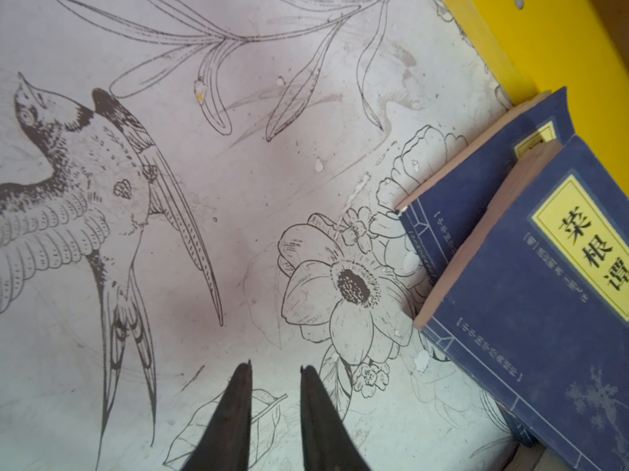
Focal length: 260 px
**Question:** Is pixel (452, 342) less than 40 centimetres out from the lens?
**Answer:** yes

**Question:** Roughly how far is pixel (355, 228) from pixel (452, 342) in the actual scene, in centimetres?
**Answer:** That's roughly 7.7 centimetres.

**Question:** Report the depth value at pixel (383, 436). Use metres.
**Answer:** Its depth is about 0.163 metres.

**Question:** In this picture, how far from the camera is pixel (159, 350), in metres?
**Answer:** The camera is 0.109 metres from pixel (159, 350).

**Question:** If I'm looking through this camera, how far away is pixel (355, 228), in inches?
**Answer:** Maybe 6.0 inches.

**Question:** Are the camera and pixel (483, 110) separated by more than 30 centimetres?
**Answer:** no

